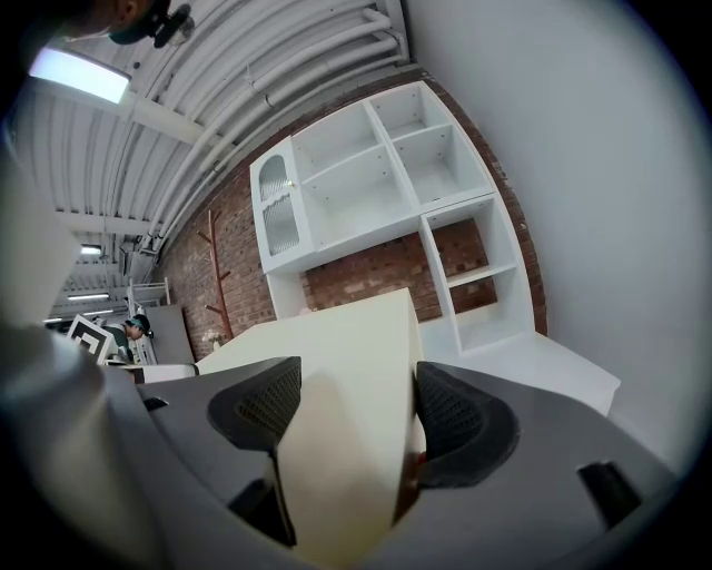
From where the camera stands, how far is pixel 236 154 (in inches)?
46.69

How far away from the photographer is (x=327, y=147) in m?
0.80

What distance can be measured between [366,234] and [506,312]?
673mm

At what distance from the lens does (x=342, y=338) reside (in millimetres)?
122

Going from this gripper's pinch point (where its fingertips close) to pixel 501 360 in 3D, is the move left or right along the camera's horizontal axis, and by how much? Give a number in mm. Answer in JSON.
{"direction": "right", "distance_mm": 439}

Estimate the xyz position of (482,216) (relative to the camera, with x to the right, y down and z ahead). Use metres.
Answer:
(0.511, -0.261, 0.572)

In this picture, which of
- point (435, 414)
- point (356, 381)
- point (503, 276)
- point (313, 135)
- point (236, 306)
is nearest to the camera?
point (435, 414)

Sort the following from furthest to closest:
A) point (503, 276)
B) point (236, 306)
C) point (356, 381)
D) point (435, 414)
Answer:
point (236, 306)
point (503, 276)
point (356, 381)
point (435, 414)

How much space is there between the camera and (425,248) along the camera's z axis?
27.18 inches

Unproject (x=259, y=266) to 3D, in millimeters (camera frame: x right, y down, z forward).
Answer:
(-732, -105, 1168)

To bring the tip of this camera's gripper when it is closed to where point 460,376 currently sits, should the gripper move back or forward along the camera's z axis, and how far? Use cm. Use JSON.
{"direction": "back", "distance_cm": 4.7}

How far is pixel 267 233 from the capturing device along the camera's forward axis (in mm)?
723

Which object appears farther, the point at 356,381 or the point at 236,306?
the point at 236,306

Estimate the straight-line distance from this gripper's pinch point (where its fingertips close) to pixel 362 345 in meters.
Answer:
0.01

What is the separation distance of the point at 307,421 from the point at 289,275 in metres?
0.89

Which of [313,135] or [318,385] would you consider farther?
[313,135]

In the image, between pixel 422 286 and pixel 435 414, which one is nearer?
pixel 435 414

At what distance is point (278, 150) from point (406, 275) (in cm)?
92.7

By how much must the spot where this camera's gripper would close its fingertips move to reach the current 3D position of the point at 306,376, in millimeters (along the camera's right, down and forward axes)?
(-26, 11, -6)

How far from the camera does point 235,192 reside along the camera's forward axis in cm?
126.8

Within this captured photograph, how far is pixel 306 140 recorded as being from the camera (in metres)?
0.71

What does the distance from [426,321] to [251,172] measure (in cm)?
121.5

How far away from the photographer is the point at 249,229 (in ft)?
3.92

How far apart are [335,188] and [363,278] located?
48.9 cm

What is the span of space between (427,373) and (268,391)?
2.89 inches

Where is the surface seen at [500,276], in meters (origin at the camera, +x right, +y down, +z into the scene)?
(0.592, -0.016, 0.575)

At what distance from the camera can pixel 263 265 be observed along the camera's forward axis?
0.73m
